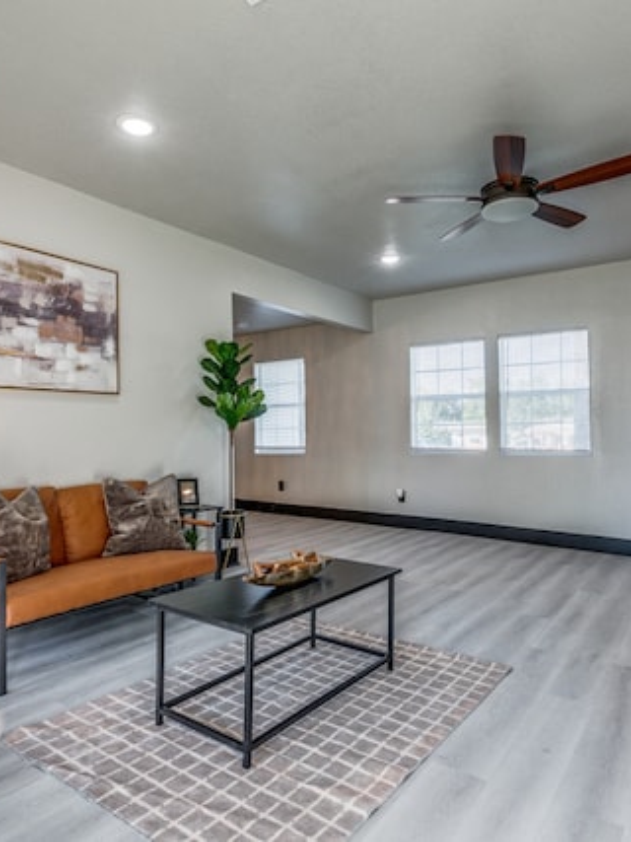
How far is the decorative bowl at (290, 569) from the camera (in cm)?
264.3
